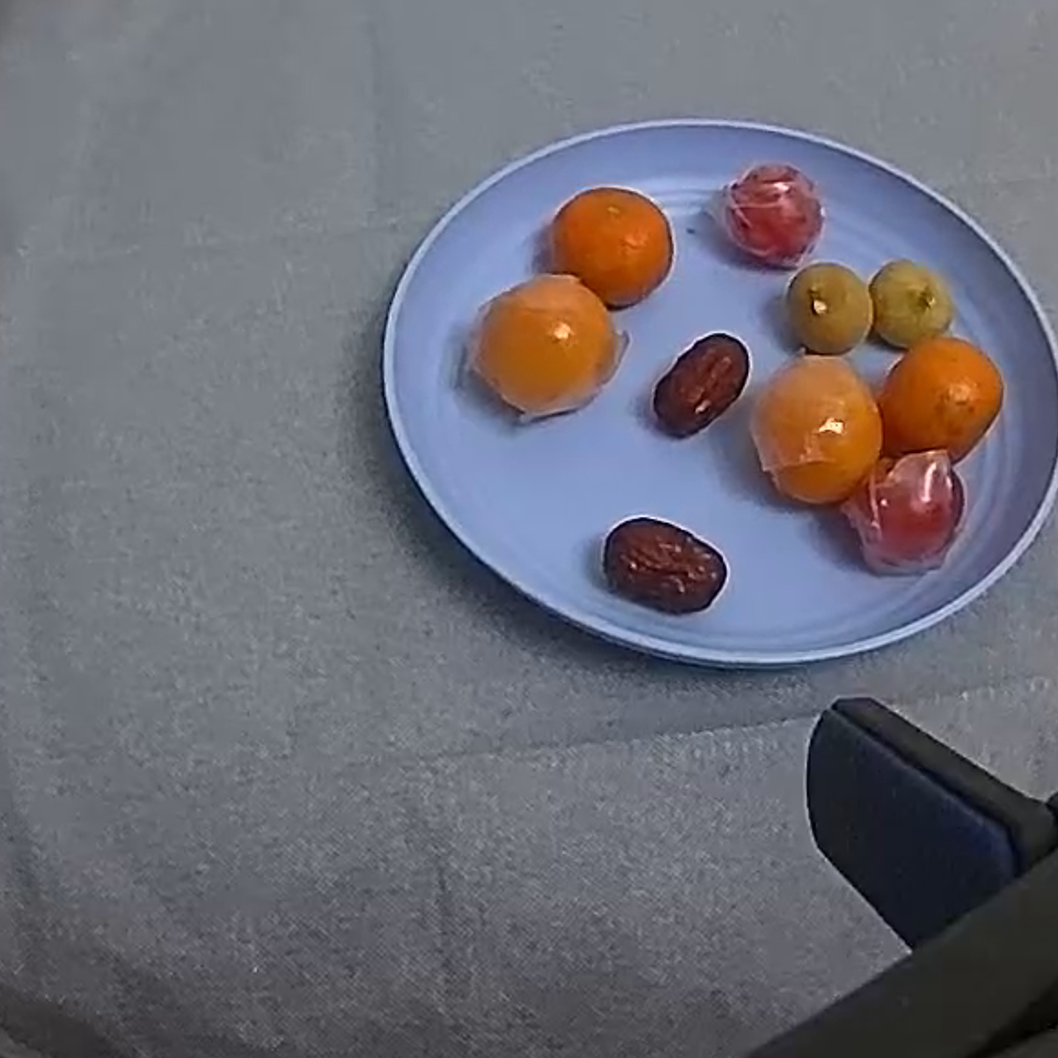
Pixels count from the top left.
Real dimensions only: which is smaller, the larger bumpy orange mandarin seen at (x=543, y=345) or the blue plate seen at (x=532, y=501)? larger bumpy orange mandarin
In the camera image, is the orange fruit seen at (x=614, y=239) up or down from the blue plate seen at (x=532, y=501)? up
